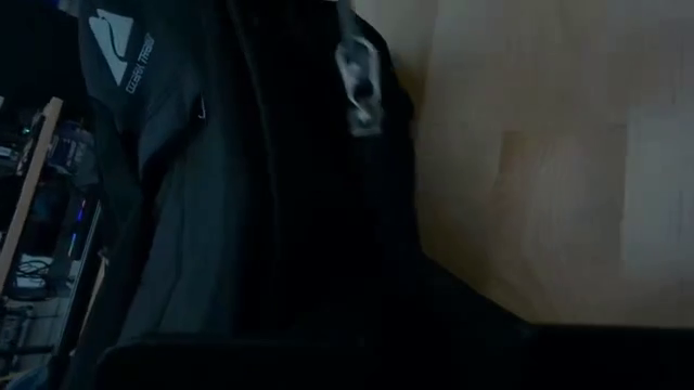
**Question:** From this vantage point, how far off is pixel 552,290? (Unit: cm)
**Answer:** The camera is 12.6 centimetres from pixel 552,290.

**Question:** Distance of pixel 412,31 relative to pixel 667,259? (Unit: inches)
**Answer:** About 6.0 inches apart.

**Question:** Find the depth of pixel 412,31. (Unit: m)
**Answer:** Its depth is about 0.193 metres.

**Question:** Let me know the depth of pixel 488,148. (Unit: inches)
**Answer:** Depth: 6.0 inches.

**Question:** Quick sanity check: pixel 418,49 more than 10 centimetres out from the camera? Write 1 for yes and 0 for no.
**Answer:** 1

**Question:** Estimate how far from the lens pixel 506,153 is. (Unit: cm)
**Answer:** Roughly 14.7 centimetres.

